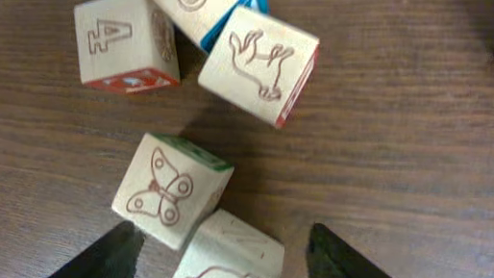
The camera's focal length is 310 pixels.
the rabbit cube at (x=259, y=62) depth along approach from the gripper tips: 3.0 cm
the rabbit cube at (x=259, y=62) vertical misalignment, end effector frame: 4.7 cm up
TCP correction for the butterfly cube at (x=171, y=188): 1.7 cm left / 0.7 cm up
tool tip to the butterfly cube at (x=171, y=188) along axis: 1.6 cm
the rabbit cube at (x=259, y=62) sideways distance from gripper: 1.3 cm right
